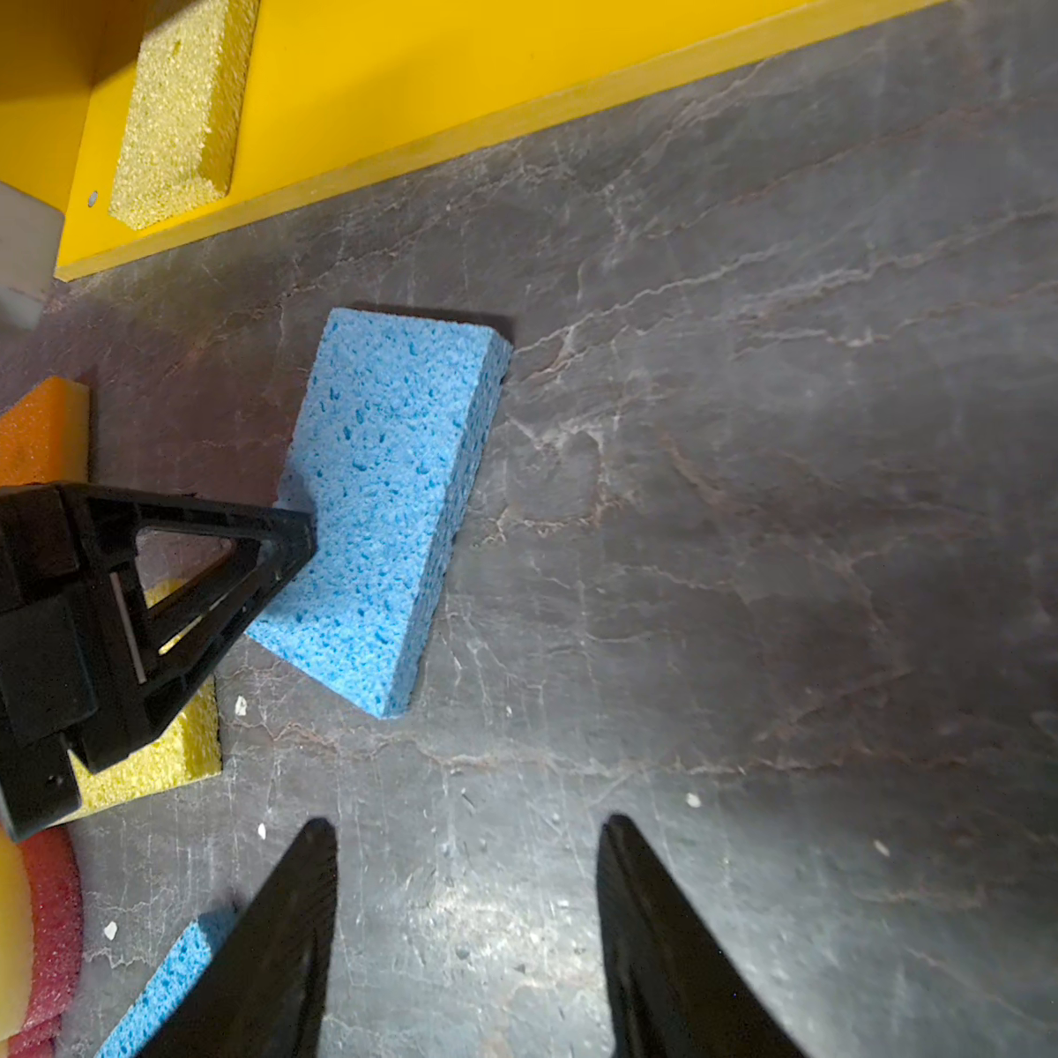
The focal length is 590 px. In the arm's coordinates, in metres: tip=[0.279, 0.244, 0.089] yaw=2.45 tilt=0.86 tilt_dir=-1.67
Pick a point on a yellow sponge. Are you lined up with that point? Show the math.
Yellow sponge: pixel (195, 49)
Where the gripper would land if lowered vertically: (617, 780)
Gap right in the picture: about -0.175 m
Gap up in the picture: about 0.293 m
Picture right, in the arm's axes = (cos(yaw), sin(yaw)) = (cos(2.45), sin(2.45)) = (-0.770, 0.638)
Picture up, in the arm's axes = (-sin(yaw), cos(yaw)) = (-0.638, -0.770)
Move = gap right * picture right + gap up * picture up = -0.175 * (-0.770, 0.638) + 0.293 * (-0.638, -0.770) = (-0.052, -0.337) m
Target = tip + move = (0.279, 0.244) + (-0.052, -0.337) = (0.227, -0.093) m
Distance to move = sqrt((-0.052)^2 + (-0.337)^2) = 0.341 m
Lined up (within 0.02 m)? 0.341 >= 0.02, so no
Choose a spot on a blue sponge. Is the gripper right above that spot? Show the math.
Blue sponge: pixel (406, 380)
Where the gripper would land if lowered vertically: (617, 780)
Gap right in the picture: about -0.060 m
Gap up in the picture: about 0.115 m
Picture right, in the arm's axes = (cos(yaw), sin(yaw)) = (cos(2.45), sin(2.45)) = (-0.770, 0.638)
Picture up, in the arm's axes = (-sin(yaw), cos(yaw)) = (-0.638, -0.770)
Move = gap right * picture right + gap up * picture up = -0.060 * (-0.770, 0.638) + 0.115 * (-0.638, -0.770) = (-0.027, -0.127) m
Target = tip + move = (0.279, 0.244) + (-0.027, -0.127) = (0.252, 0.117) m
Distance to move = sqrt((-0.027)^2 + (-0.127)^2) = 0.130 m
Lined up (within 0.02 m)? 0.130 >= 0.02, so no
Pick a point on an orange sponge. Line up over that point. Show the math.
Orange sponge: pixel (36, 443)
Where the gripper would land if lowered vertically: (617, 780)
Gap right in the picture: about -0.299 m
Gap up in the picture: about 0.134 m
Picture right, in the arm's axes = (cos(yaw), sin(yaw)) = (cos(2.45), sin(2.45)) = (-0.770, 0.638)
Picture up, in the arm's axes = (-sin(yaw), cos(yaw)) = (-0.638, -0.770)
Move = gap right * picture right + gap up * picture up = -0.299 * (-0.770, 0.638) + 0.134 * (-0.638, -0.770) = (0.145, -0.294) m
Target = tip + move = (0.279, 0.244) + (0.145, -0.294) = (0.424, -0.050) m
Distance to move = sqrt(0.145^2 + (-0.294)^2) = 0.328 m
Already lined up (within 0.02 m)? 0.328 >= 0.02, so no
